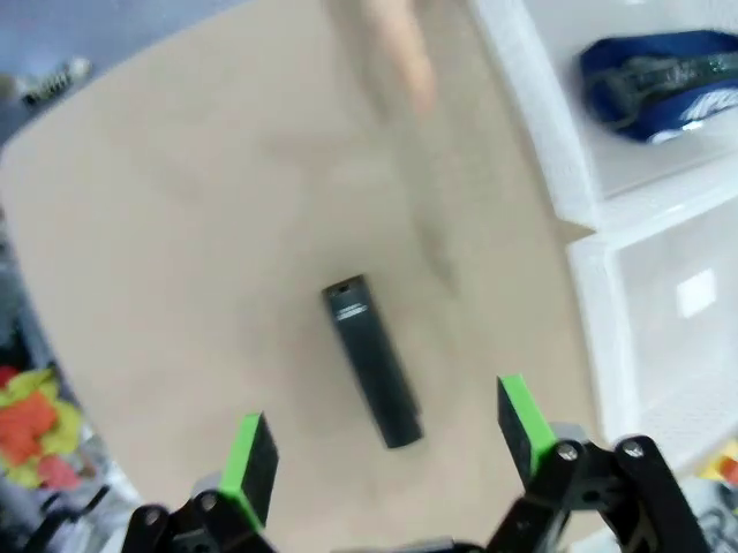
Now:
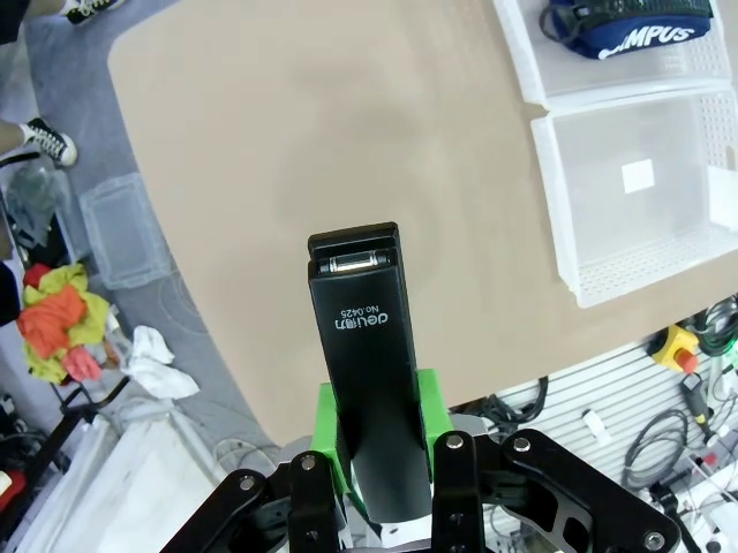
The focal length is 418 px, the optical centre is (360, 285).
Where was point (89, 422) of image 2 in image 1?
[72, 524]
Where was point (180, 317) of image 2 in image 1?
hidden
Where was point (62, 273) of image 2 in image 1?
[30, 378]
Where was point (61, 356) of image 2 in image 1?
[34, 463]
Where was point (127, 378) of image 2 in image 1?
[106, 487]
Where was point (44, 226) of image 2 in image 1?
[7, 327]
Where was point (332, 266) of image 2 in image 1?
moved
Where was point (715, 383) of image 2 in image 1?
out of view
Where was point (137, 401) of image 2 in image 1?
[121, 508]
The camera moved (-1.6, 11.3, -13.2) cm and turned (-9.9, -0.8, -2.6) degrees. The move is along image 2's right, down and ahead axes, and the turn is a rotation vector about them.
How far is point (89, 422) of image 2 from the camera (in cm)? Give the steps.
Same point in image 1: (72, 524)
Lens distortion: too large to triangulate
Depth by eye ≈ 161.7 cm
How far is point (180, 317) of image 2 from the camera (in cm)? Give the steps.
Same point in image 1: hidden, so can't triangulate
Depth by eye ≈ 145.8 cm
